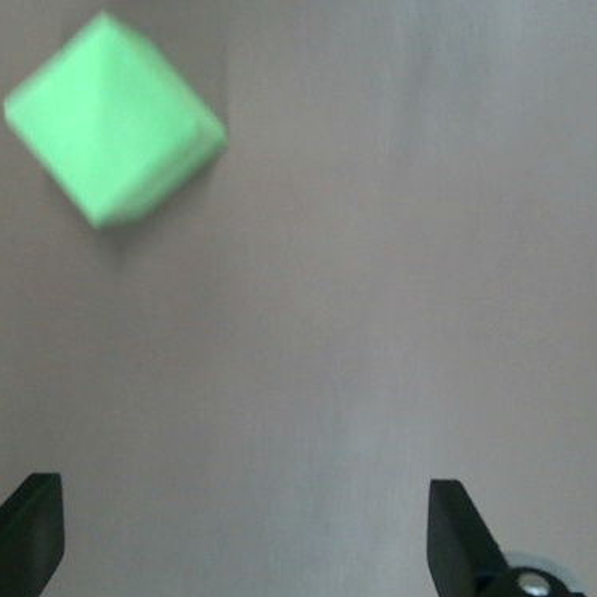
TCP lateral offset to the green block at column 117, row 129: Left by 5.8 cm.
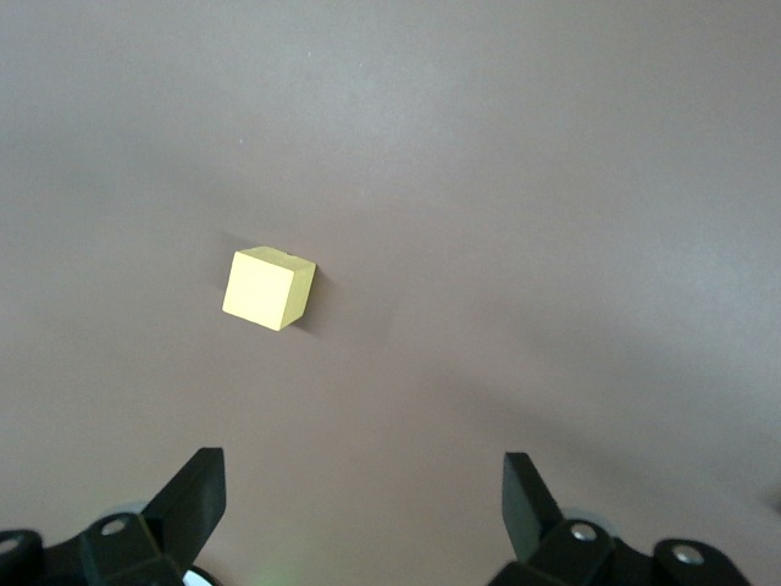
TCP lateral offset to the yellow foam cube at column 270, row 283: Left by 10.4 cm.
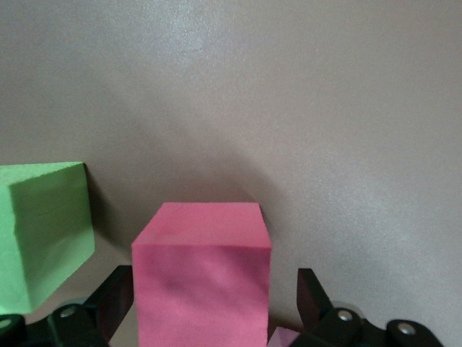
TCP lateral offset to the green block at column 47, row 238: Left by 8.1 cm.
